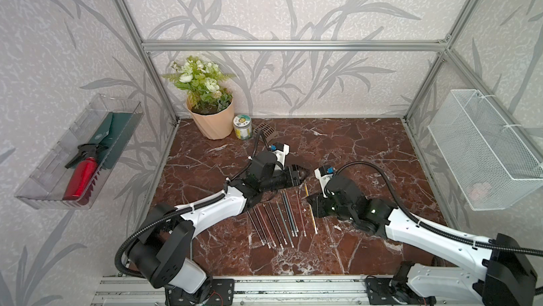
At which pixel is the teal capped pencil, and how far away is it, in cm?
(281, 213), 91.1 cm
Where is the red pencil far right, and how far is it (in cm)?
(298, 199), 94.8 cm
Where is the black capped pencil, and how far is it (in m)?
(273, 226), 0.880 m
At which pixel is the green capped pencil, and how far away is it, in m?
(286, 196), 0.953 m
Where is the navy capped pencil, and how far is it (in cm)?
(293, 234), 86.2 cm
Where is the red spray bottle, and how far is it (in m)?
(85, 164), 0.621 m
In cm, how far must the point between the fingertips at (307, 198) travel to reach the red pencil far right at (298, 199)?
15.1
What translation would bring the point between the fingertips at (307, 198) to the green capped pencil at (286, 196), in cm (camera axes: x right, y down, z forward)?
-6.7, 2.8, 15.0
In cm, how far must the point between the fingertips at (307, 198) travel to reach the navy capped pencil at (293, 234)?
15.7
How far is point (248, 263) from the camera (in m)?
0.807
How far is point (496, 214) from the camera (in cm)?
77.7
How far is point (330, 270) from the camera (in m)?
0.794
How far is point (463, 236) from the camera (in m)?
0.465
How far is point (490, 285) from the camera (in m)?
0.411
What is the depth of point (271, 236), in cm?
86.0
